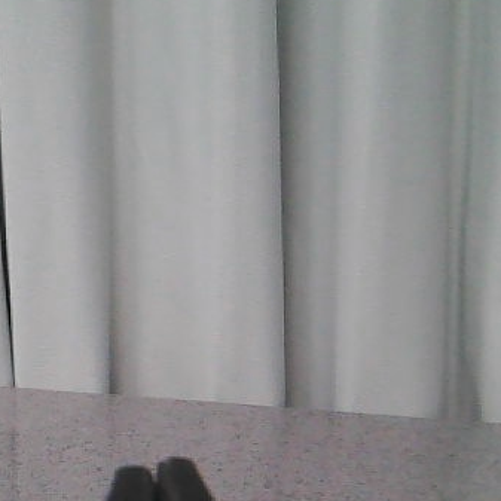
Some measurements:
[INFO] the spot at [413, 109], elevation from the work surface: 26 cm
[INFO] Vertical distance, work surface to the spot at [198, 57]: 31 cm
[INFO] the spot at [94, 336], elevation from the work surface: 6 cm
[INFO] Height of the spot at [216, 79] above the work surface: 29 cm
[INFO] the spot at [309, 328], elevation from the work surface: 7 cm
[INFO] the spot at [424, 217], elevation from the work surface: 17 cm
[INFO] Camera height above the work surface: 23 cm
